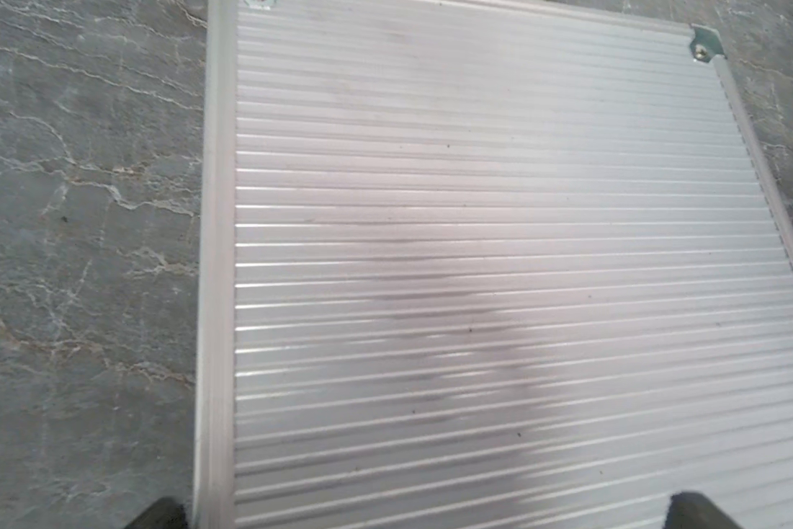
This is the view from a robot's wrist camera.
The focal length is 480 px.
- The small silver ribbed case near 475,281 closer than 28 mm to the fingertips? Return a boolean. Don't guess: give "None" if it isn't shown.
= false
